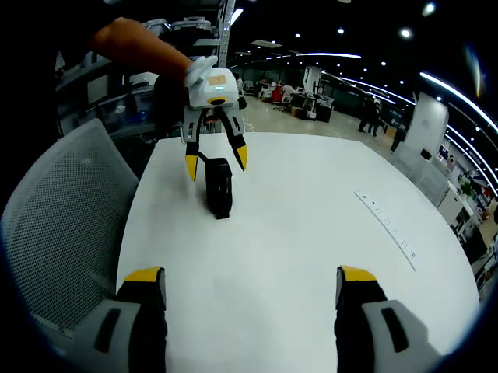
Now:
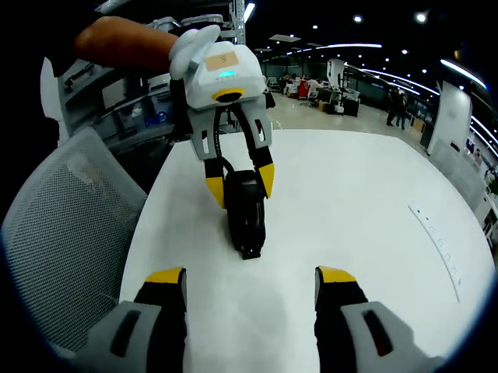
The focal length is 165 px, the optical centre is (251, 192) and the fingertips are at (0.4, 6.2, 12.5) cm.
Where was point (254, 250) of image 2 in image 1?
[224, 211]
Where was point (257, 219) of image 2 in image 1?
[227, 189]
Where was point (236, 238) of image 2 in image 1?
[211, 203]
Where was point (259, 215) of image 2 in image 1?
[228, 187]
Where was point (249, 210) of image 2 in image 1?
[221, 182]
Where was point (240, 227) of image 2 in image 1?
[215, 193]
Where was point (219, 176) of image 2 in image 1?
[196, 155]
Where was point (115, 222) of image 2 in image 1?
[112, 205]
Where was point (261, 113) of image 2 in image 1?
[236, 113]
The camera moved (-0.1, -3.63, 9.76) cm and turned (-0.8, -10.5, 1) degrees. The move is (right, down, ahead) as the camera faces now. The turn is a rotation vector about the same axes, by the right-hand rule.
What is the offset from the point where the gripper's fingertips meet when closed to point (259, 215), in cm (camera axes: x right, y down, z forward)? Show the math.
In image 1: (228, 187)
Lens distortion: small
Corrected for the turn = (228, 187) rotated by (0.8, 10.5, -1) degrees = (258, 185)
Parallax in y = 185 − 215 = -30 px
Pixels from centre = 185 − 192 = -7 px
Depth = (focal length × move down − pixels from centre × move ahead) ÷ parallax = (165 × (-3.63) − (-7) × 9.76) ÷ (-30) = (-598.95 − (-68.32)) ÷ (-30) = -530.63 ÷ (-30) = 17.7 cm
Right of the camera = (x − centre x) × depth ÷ focal length = (259 − 251) × 17.7 ÷ 165 = 0.9 cm
Down from the camera = (y − centre y) × depth ÷ focal length = (215 − 192) × 17.7 ÷ 165 = 2.5 cm
Offset = (right, down, depth) − fingertips = (0.9, 2.5, 17.7) − (0.4, 6.2, 12.5) = (0.5, -3.7, 5.2) cm
Between the fingers? no
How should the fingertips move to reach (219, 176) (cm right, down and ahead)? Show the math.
In image 1: (196, 155)
Lens distortion: too large to triangulate
Depth by eye ≈ 19.3 cm
Right of the camera = (x − centre x) × depth ÷ focal length = (219 − 251) × 19.3 ÷ 165 = -3.7 cm
Down from the camera = (y − centre y) × depth ÷ focal length = (176 − 192) × 19.3 ÷ 165 = -1.9 cm
Offset = (right, down, depth) − fingertips = (-3.7, -1.9, 19.3) − (0.4, 6.2, 12.5) = (-4.1, -8.1, 6.8) cm
Between the fingers? no
